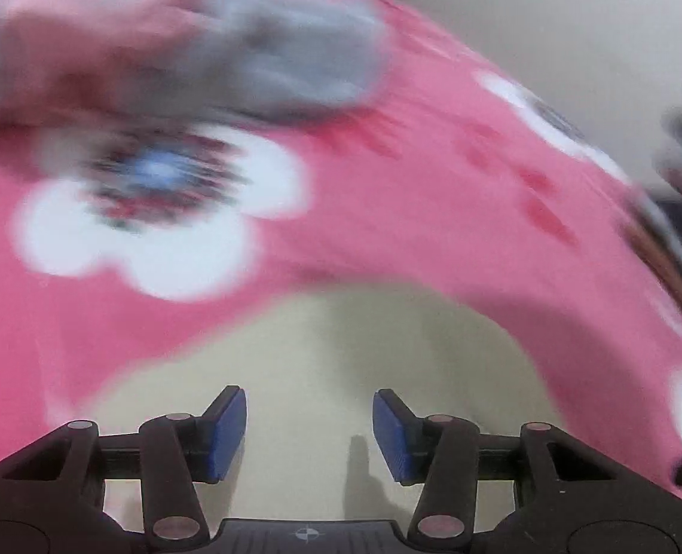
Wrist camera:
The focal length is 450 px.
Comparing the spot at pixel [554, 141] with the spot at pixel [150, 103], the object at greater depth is the spot at pixel [554, 141].
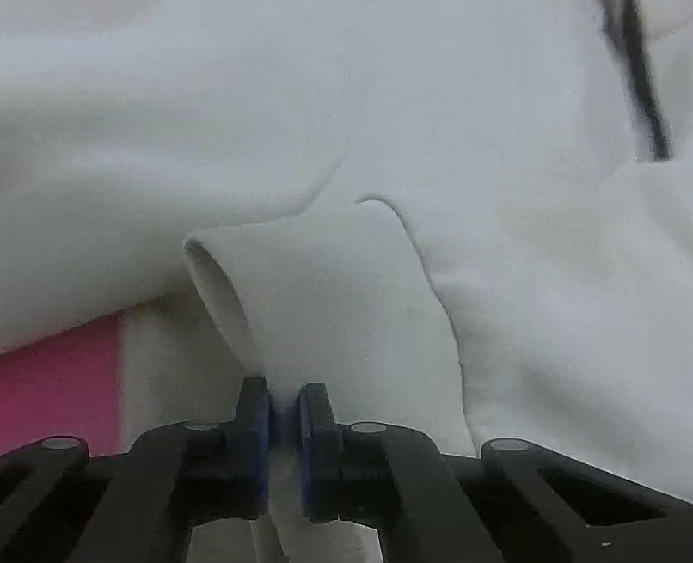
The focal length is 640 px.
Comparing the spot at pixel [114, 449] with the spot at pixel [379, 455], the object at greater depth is the spot at pixel [114, 449].
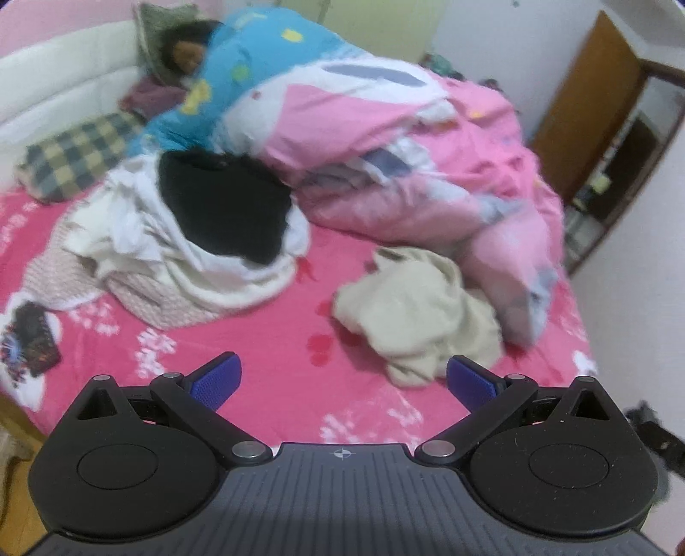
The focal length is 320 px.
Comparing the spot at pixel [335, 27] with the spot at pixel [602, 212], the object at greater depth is the spot at pixel [602, 212].
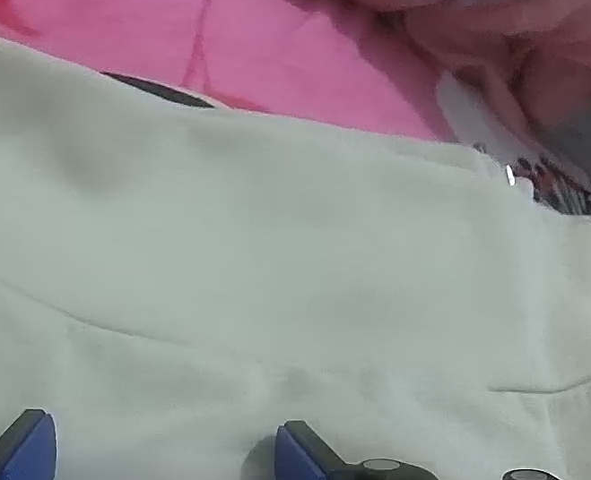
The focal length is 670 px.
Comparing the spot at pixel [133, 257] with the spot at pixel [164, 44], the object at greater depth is the spot at pixel [164, 44].
